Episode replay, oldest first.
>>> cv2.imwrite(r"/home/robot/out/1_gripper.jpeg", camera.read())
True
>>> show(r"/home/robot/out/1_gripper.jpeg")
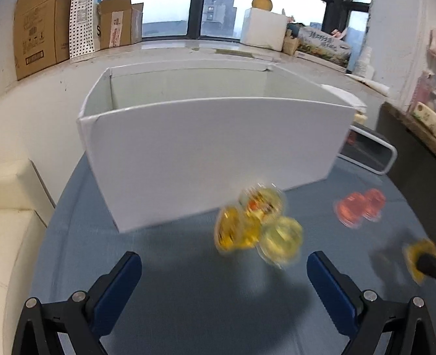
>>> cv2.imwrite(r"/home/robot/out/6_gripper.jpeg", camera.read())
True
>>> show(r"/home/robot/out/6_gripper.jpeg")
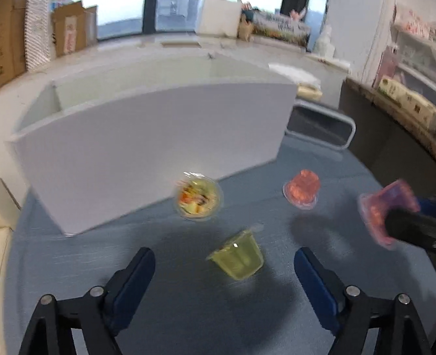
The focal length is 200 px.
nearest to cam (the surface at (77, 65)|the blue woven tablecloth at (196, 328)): blue woven tablecloth at (196, 328)
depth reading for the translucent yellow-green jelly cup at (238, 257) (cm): 14
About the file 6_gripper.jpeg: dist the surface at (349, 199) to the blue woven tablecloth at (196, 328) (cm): 25
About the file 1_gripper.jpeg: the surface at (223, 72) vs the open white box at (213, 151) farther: surface at (223, 72)
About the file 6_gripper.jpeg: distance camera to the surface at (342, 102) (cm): 62
